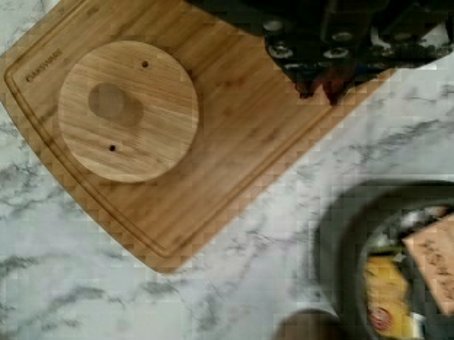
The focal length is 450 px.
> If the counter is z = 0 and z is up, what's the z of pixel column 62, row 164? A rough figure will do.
Its height is 2 cm.
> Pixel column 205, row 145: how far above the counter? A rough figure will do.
It's 2 cm up.
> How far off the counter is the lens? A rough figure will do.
It's 50 cm up.
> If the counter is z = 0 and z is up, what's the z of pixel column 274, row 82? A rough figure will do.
Its height is 2 cm.
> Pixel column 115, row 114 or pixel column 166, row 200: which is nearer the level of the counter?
It's pixel column 166, row 200.
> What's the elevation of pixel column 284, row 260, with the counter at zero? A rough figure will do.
It's 0 cm up.
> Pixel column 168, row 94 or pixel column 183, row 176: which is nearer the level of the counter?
It's pixel column 183, row 176.
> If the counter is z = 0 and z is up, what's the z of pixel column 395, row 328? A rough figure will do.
Its height is 13 cm.
